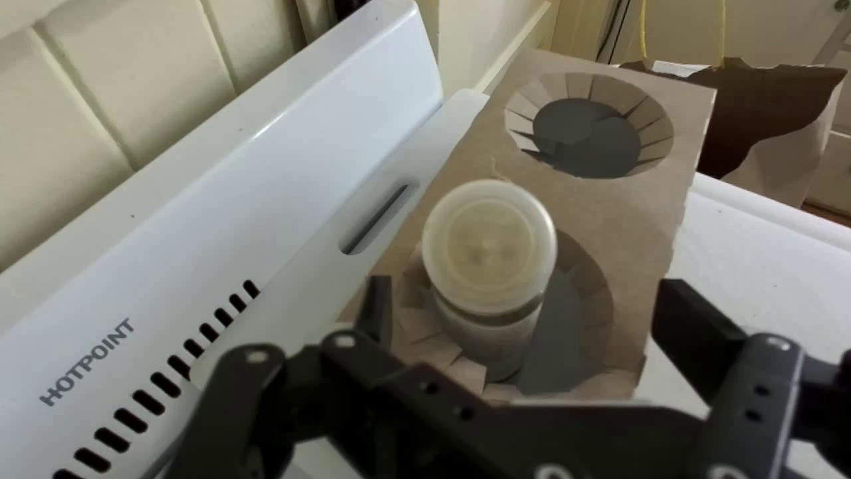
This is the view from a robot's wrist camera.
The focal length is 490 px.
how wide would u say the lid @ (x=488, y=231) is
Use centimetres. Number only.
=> 4.5
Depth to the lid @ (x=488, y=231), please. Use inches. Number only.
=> 6.5
